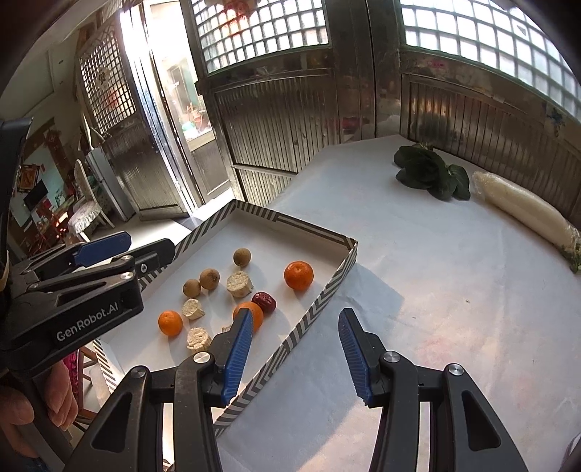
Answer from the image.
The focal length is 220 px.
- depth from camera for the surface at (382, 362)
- It's 7.3 cm away.
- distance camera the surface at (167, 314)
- It's 23.6 cm away.
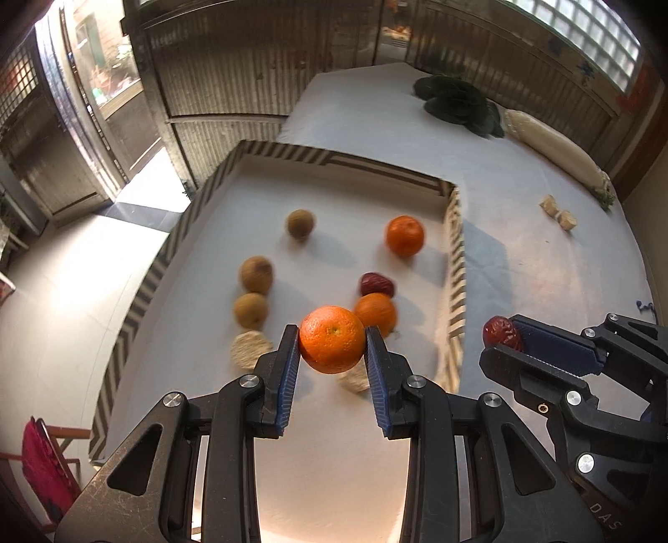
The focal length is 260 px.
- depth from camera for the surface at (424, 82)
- It's 36.1 cm away.
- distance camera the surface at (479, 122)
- It's 33.9 cm away.
